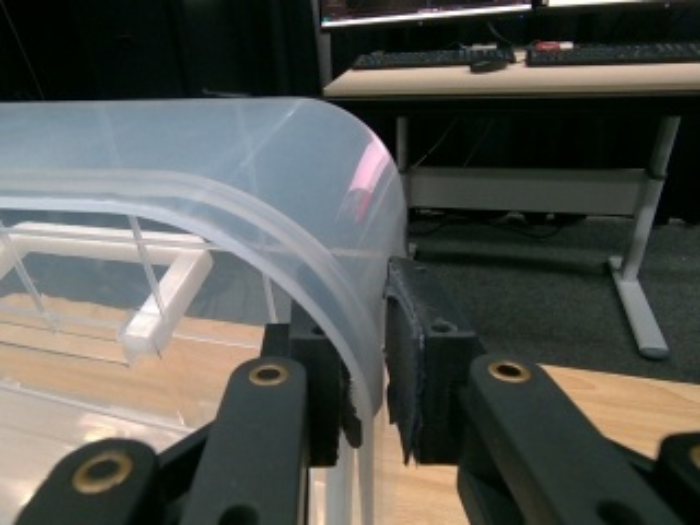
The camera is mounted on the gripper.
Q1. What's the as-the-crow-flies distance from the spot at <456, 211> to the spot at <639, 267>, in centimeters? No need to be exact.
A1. 71

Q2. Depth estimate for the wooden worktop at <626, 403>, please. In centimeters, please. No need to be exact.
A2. 40

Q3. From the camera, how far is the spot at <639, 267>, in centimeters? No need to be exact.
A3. 174

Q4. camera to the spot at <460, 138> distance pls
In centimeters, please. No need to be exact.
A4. 180

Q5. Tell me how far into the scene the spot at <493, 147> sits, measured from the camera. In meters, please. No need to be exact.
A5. 1.81

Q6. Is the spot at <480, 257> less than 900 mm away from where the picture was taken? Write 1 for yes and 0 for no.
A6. 0

